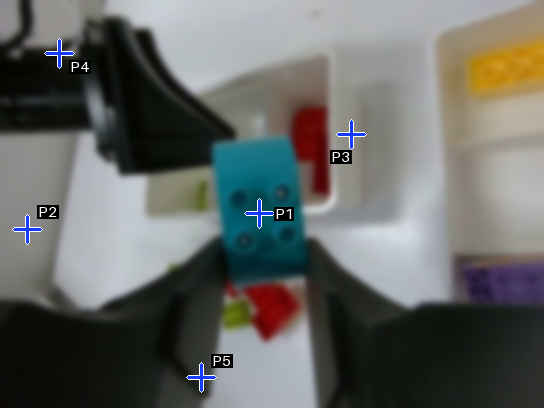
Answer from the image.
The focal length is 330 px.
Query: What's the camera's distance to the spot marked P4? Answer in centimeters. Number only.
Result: 23.7
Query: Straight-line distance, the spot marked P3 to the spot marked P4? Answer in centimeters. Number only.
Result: 24.4
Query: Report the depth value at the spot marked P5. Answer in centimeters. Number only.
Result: 9.6
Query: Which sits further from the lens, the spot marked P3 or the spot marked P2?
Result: spot marked P2
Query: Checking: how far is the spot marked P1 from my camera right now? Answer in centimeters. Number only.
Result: 12.6
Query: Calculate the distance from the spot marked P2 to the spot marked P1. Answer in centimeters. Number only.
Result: 81.4
